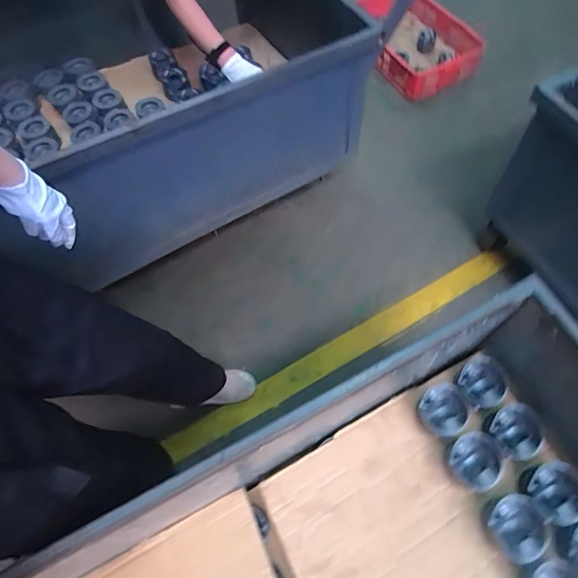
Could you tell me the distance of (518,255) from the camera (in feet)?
4.178

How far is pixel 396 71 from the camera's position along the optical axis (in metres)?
1.734

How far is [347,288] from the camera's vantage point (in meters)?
1.461

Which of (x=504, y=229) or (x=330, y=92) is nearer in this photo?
(x=330, y=92)

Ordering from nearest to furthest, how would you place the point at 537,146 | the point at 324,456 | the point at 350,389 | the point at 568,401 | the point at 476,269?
the point at 350,389, the point at 568,401, the point at 324,456, the point at 537,146, the point at 476,269

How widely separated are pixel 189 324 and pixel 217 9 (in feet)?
3.653

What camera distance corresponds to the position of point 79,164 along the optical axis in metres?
0.925

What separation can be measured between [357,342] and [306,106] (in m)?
0.717

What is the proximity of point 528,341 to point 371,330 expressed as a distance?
2.075ft

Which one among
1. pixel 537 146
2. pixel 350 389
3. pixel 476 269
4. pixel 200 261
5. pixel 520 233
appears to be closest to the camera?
pixel 350 389

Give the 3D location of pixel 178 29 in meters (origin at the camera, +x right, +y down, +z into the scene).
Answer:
(-0.368, -0.885, 1.377)

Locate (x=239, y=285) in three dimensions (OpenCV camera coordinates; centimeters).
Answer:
(-16.0, -2.3, 147.9)

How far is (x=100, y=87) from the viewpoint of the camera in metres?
1.321

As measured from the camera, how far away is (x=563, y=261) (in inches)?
44.53

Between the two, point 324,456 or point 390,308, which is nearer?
point 324,456

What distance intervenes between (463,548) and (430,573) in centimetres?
7.2

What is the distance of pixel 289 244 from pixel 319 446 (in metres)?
0.846

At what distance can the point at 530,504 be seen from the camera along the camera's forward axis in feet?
2.374

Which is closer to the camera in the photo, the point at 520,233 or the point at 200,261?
the point at 520,233

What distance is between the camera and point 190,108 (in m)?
0.868

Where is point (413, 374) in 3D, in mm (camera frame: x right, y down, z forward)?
(257, 168, 849)

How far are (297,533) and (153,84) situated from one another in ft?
4.528

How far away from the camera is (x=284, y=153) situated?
1220mm
